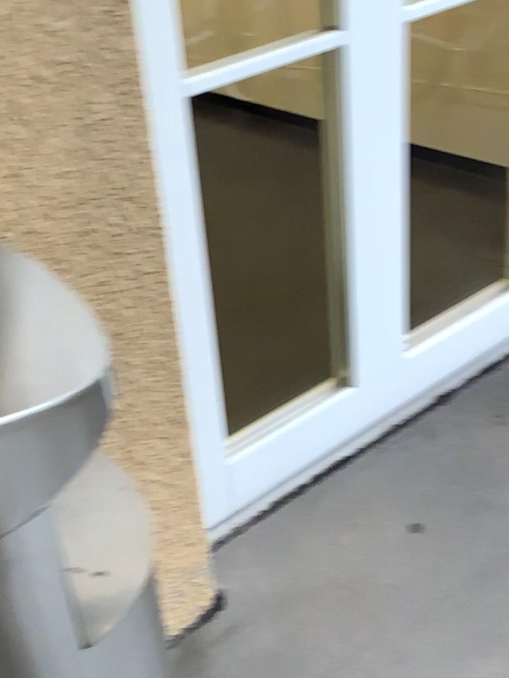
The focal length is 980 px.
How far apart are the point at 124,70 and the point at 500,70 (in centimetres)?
236

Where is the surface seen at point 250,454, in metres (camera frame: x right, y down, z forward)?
(-0.01, 0.23, 2.00)

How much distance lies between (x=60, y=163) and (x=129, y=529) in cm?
59

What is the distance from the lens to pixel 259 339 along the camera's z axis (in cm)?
265

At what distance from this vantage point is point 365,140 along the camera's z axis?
1854mm

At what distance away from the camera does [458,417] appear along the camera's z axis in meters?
2.29

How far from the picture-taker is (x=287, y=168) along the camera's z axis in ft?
12.3

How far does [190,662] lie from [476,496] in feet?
2.27

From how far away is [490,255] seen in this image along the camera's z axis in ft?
9.80

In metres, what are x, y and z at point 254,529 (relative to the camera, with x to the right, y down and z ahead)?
(0.00, 0.39, 2.03)

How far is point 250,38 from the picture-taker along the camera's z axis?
4140 millimetres

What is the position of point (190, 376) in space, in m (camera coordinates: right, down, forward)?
(-0.11, 0.06, 1.66)

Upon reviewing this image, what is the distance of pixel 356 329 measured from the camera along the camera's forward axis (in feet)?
6.86

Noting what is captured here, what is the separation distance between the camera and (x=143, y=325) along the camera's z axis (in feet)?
4.90

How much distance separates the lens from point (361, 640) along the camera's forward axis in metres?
1.77

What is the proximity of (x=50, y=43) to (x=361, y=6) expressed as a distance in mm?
728
